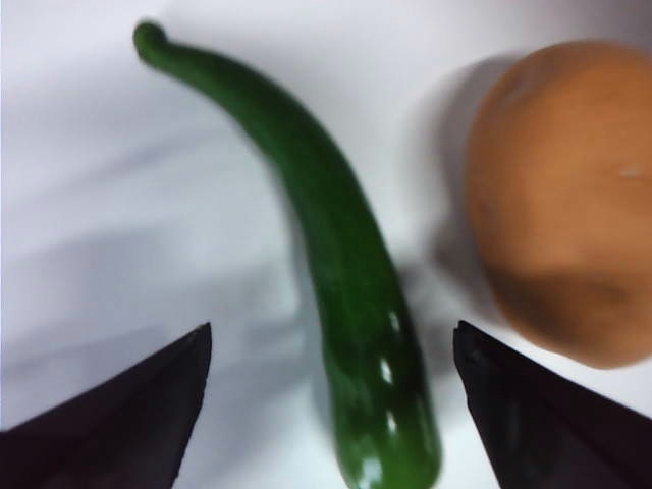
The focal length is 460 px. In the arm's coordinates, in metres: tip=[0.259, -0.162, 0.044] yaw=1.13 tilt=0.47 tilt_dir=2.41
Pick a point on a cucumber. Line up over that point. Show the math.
Cucumber: at (346, 295)
Going straight down, the gripper lands at: (333, 338)
Gap right in the picture ≈ 0.003 m
Gap up in the picture ≈ 0.012 m
Picture right, in the arm's axes = (cos(yaw), sin(yaw)) = (cos(1.13), sin(1.13)) = (0.427, 0.904)
Picture up, in the arm's axes = (-sin(yaw), cos(yaw)) = (-0.904, 0.427)
Move = gap right × picture right + gap up × picture up = 0.003 × (0.427, 0.904) + 0.012 × (-0.904, 0.427) = (-0.010, 0.008) m
Target = tip + move = (0.259, -0.162) + (-0.010, 0.008) = (0.249, -0.154) m
Distance to move = √((-0.010)² + 0.008²) = 0.013 m
Lined up already (within 0.02 m)? 0.013 < 0.02, so yes
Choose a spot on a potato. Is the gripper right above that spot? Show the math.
Potato: at (565, 199)
Going straight down, the gripper lands at: (333, 338)
Gap right in the picture ≈ 0.053 m
Gap up in the picture ≈ 0.036 m
Picture right, in the arm's axes = (cos(yaw), sin(yaw)) = (cos(1.13), sin(1.13)) = (0.427, 0.904)
Picture up, in the arm's axes = (-sin(yaw), cos(yaw)) = (-0.904, 0.427)
Move = gap right × picture right + gap up × picture up = 0.053 × (0.427, 0.904) + 0.036 × (-0.904, 0.427) = (-0.010, 0.063) m
Target = tip + move = (0.259, -0.162) + (-0.010, 0.063) = (0.249, -0.099) m
Distance to move = √((-0.010)² + 0.063²) = 0.064 m
Lined up (within 0.02 m)? 0.064 ≥ 0.02, so no
